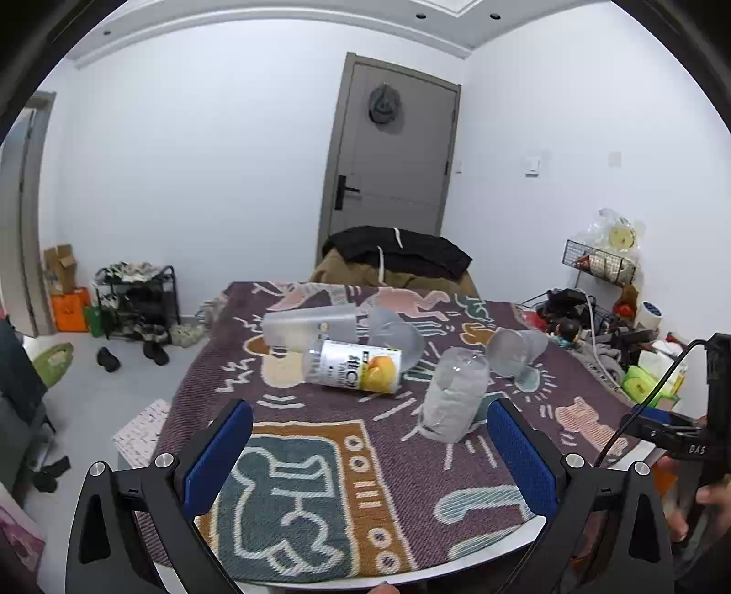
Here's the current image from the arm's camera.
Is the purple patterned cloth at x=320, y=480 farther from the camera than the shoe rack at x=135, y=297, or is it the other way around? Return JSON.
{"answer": "shoe rack"}

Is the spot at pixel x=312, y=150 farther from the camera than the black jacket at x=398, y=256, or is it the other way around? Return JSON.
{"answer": "spot at pixel x=312, y=150"}

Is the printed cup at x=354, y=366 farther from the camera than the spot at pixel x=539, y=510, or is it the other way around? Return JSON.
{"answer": "printed cup at x=354, y=366"}

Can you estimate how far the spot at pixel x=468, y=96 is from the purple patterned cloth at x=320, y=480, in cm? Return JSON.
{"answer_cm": 227.8}

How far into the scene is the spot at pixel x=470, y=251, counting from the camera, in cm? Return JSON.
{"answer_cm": 166.0}

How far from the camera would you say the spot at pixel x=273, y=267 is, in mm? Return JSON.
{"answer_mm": 1834}

